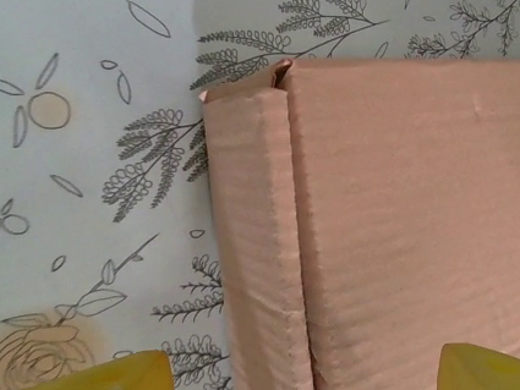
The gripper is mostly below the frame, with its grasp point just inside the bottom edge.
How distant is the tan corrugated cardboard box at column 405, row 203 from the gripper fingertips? 0.046 metres
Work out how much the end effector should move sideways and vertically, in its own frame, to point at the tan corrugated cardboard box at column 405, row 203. right 0.024 metres and up 0.020 metres
